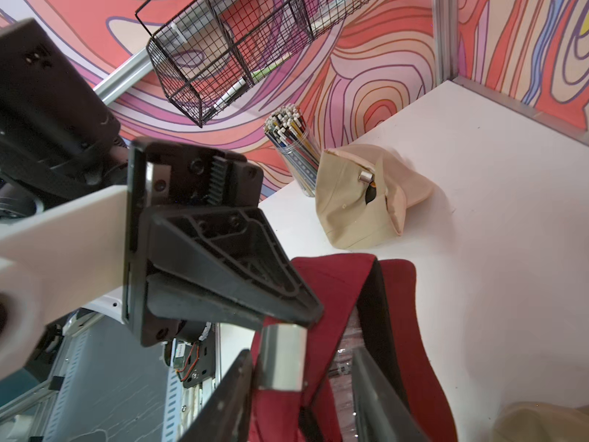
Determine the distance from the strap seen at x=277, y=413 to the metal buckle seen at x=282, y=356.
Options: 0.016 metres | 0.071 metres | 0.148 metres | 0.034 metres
0.016 metres
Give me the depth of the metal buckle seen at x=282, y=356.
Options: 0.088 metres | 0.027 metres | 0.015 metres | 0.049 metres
0.088 metres
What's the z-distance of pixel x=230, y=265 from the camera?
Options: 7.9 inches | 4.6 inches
4.6 inches
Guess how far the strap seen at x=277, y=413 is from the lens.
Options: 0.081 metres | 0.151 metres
0.081 metres
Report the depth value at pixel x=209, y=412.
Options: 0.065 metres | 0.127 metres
0.065 metres
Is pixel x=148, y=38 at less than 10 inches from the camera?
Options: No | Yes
No
